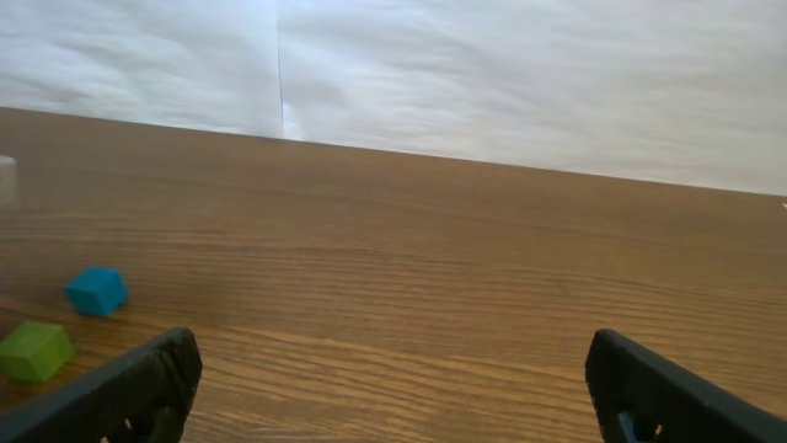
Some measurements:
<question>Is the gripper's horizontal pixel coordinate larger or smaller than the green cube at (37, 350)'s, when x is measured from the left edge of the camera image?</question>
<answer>Larger.</answer>
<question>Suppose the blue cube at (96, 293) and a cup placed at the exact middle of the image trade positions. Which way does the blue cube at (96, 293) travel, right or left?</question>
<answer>Right.</answer>
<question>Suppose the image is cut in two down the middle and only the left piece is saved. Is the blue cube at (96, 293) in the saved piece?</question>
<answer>Yes.</answer>
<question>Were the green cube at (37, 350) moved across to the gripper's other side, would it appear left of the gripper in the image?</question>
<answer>No.</answer>
